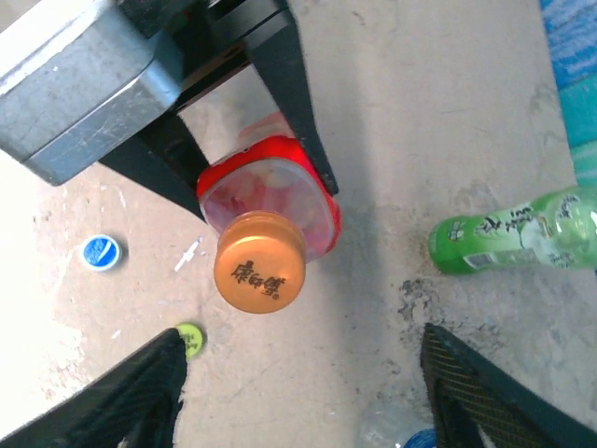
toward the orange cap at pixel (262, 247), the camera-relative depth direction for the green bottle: closer
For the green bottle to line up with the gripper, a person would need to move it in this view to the left.
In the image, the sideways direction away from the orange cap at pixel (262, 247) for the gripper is right.
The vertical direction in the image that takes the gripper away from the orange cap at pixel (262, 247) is down.
